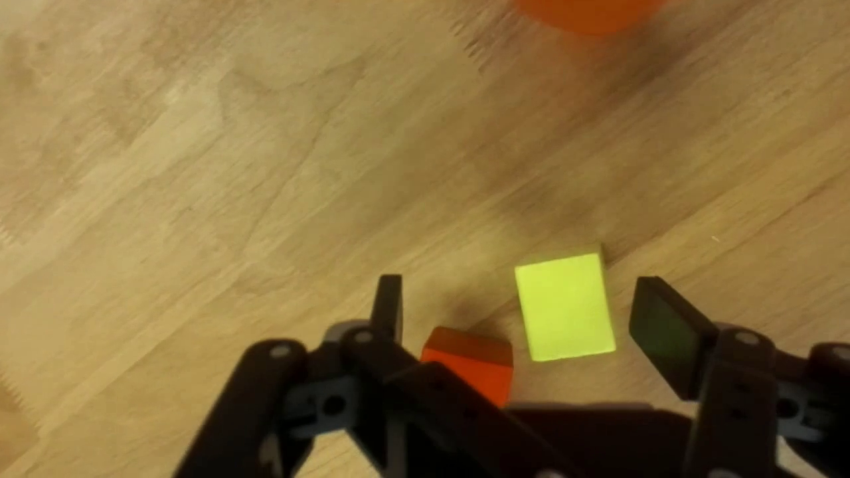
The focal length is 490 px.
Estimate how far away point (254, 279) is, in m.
0.213
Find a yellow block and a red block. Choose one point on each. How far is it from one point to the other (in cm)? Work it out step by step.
Yellow block: pixel (566, 307), depth ≈ 16.4 cm
Red block: pixel (477, 372), depth ≈ 17.0 cm
Gap in the image plane ≈ 3.8 cm
Depth gap = 17.0 − 16.4 = 0.6 cm
Total distance = √(gap in the image plane² + depth gap²) = √(3.8² + 0.6²) = 3.8 cm
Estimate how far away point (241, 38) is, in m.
0.205
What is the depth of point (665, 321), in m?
0.140
